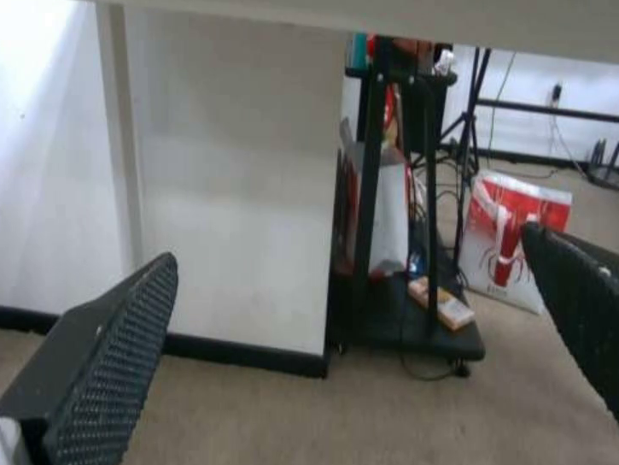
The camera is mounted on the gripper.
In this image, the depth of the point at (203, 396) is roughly 96.4 centimeters.
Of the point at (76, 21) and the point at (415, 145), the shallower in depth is the point at (76, 21).
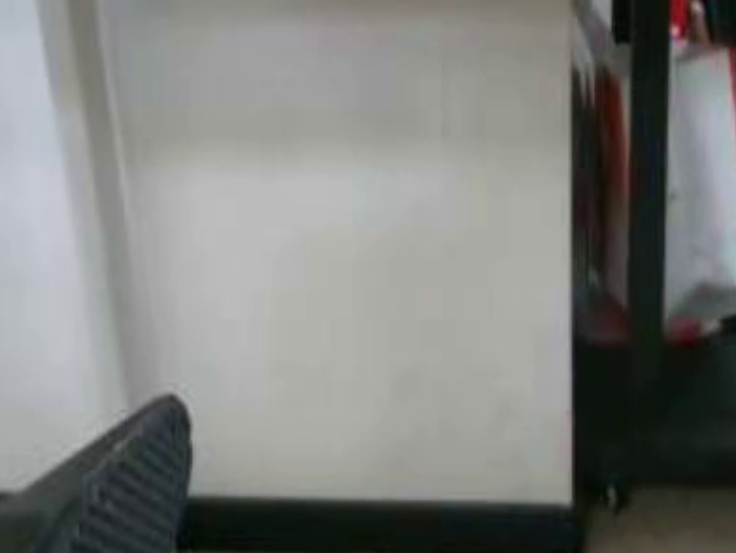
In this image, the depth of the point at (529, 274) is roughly 87.6 centimeters.
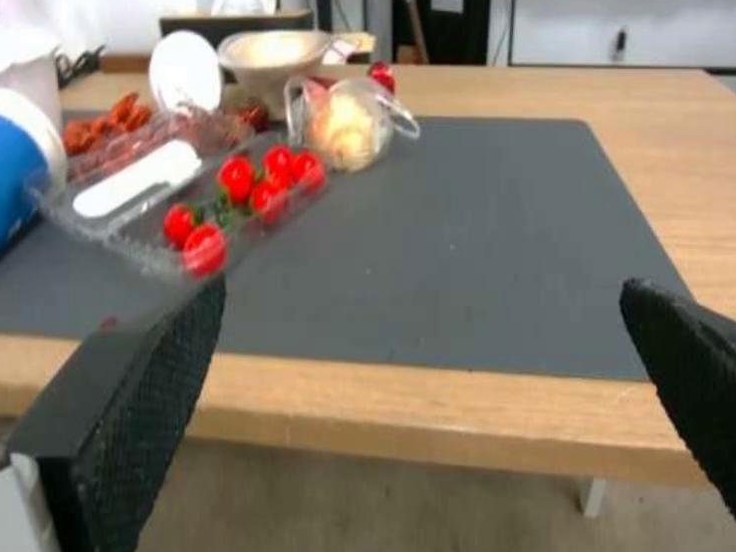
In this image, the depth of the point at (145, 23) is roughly 81.1 centimeters.
